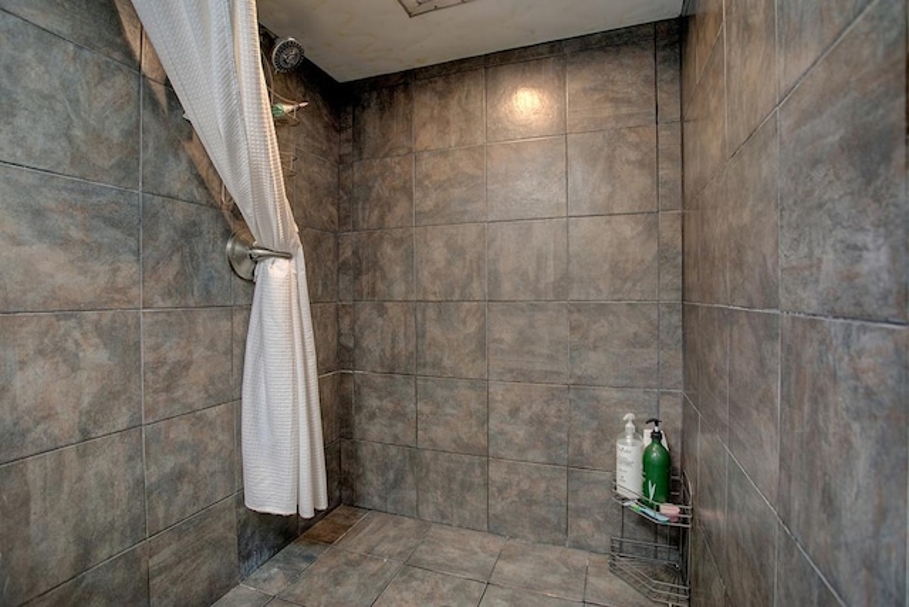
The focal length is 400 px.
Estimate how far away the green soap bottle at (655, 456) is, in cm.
133.4
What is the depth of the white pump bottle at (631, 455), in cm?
140.9
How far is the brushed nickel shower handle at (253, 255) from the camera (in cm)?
136.2
